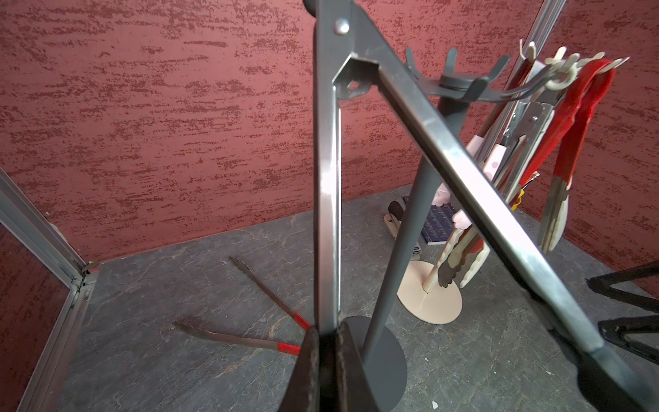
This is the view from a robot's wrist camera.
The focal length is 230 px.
farther object (pixel x=244, y=59 | pixel x=492, y=164):
pixel x=244, y=59
3D distance between pixel x=470, y=258 and pixel x=537, y=267:
27.7 centimeters
pixel x=470, y=258/pixel x=297, y=396 closer to camera:
pixel x=297, y=396
